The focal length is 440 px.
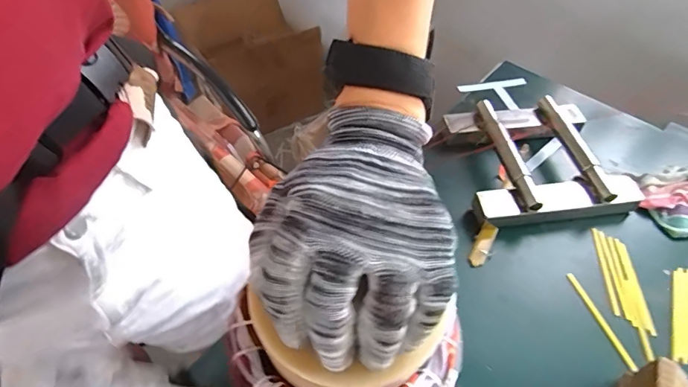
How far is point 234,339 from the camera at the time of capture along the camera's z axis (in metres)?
0.271

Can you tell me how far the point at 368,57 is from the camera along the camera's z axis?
250 millimetres

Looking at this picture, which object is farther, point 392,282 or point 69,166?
point 69,166

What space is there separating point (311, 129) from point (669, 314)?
0.798 meters

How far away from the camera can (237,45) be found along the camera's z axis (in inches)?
58.53

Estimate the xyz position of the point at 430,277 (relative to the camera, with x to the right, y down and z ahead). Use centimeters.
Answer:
(4.0, 3.9, 20.5)

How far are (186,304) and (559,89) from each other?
0.603 m

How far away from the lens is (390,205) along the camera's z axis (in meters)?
0.208

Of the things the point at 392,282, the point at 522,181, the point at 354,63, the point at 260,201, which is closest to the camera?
the point at 392,282

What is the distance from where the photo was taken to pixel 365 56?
25.0 centimetres

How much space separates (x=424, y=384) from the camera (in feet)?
0.840

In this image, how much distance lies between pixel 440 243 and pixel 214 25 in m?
1.580

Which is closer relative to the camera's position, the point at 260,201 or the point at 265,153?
the point at 260,201

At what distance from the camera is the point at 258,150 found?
86.1 centimetres

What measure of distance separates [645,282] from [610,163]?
177 mm

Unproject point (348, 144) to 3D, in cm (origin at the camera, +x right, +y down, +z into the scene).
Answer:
(0.2, -2.7, 24.4)

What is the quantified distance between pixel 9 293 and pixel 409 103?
0.299 m

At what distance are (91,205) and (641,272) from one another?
552 millimetres

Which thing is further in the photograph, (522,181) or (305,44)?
(305,44)

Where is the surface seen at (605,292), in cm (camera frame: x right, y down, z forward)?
(28.0, 10.6, 47.4)

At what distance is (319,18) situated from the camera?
55.56 inches

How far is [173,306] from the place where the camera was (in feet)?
1.601

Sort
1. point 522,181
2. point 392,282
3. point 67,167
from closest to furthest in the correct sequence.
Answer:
point 392,282, point 67,167, point 522,181
